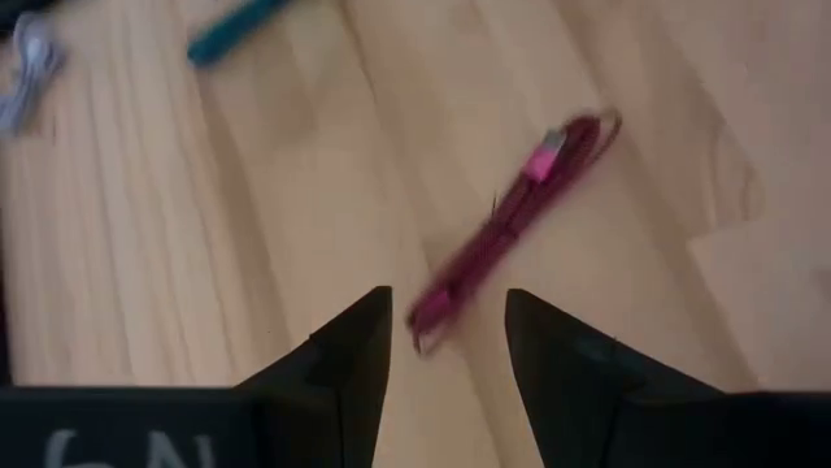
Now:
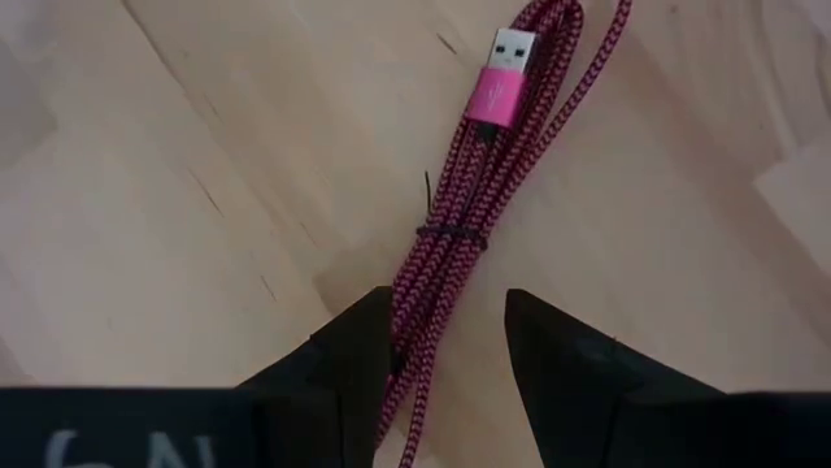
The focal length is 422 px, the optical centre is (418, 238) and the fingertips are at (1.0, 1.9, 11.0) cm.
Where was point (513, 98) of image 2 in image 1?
[548, 167]
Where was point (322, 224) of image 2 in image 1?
[434, 209]
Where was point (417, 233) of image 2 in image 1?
[480, 226]
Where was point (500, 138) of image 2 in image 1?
[537, 181]
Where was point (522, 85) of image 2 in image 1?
[554, 161]
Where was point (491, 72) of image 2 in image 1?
[541, 150]
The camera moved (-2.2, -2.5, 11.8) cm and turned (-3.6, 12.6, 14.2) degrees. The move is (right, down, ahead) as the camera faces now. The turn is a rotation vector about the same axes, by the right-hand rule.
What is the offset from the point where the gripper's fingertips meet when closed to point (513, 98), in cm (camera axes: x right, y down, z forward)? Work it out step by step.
Same point in image 1: (548, 167)
Lens distortion: small
Without the rotation = (548, 167) rotated by (3.6, -12.6, -14.2) degrees = (430, 125)
Shift in x = 430 − 513 = -83 px
Pixels from centre = 430 − 418 = 12 px
Depth = (focal length × move right − pixels from centre × move ahead) ÷ shift = (422 × (-2.2) − 12 × 11.8) ÷ (-83) = (-928.4 − 141.6) ÷ (-83) = -1070 ÷ (-83) = 12.9 cm
Right of the camera = (x − centre x) × depth ÷ focal length = (513 − 418) × 12.9 ÷ 422 = 2.9 cm
Down from the camera = (y − centre y) × depth ÷ focal length = (98 − 238) × 12.9 ÷ 422 = -4.3 cm
Offset = (right, down, depth) − fingertips = (2.9, -4.3, 12.9) − (1.0, 1.9, 11.0) = (1.9, -6.2, 1.9) cm
Between the fingers? no
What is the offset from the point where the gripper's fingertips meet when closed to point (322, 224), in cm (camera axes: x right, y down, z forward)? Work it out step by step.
Same point in image 1: (434, 209)
Lens distortion: small
Without the rotation = (434, 209) rotated by (3.6, -12.6, -14.2) degrees = (330, 190)
Shift in y = 190 − 224 = -34 px
Pixels from centre = 190 − 238 = -48 px
Depth = (focal length × move down − pixels from centre × move ahead) ÷ shift = (422 × (-2.5) − (-48) × 11.8) ÷ (-34) = (-1055 − (-566.4)) ÷ (-34) = -488.6 ÷ (-34) = 14.4 cm
Right of the camera = (x − centre x) × depth ÷ focal length = (322 − 418) × 14.4 ÷ 422 = -3.3 cm
Down from the camera = (y − centre y) × depth ÷ focal length = (224 − 238) × 14.4 ÷ 422 = -0.5 cm
Offset = (right, down, depth) − fingertips = (-3.3, -0.5, 14.4) − (1.0, 1.9, 11.0) = (-4.3, -2.4, 3.4) cm
Between the fingers? no
